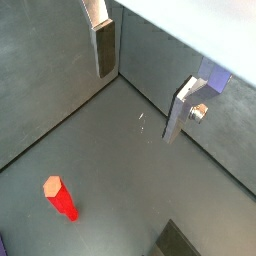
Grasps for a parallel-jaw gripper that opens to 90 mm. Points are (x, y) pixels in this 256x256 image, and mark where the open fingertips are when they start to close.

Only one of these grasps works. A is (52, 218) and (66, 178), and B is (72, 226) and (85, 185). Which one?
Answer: A

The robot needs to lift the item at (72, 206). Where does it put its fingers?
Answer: [[46, 213], [73, 182]]

